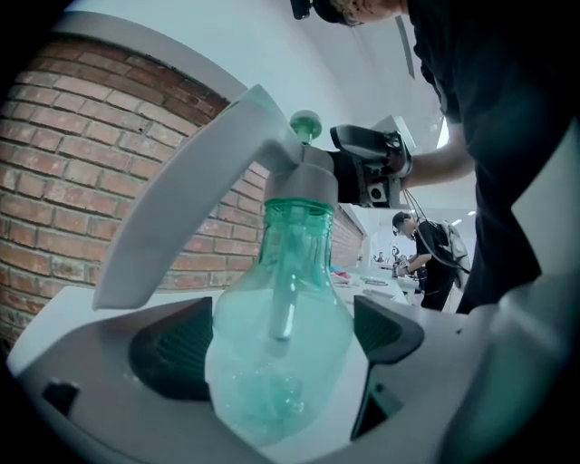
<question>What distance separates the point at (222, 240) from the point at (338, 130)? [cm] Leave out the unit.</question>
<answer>44.9</answer>
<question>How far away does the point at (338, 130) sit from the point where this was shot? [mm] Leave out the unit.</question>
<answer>115</answer>
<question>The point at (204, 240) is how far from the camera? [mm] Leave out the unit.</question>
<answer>391</answer>
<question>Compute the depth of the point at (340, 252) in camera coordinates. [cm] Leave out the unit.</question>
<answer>158.5</answer>
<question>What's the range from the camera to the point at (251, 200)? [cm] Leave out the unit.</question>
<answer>53.8</answer>
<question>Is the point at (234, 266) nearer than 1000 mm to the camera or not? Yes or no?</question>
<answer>Yes</answer>
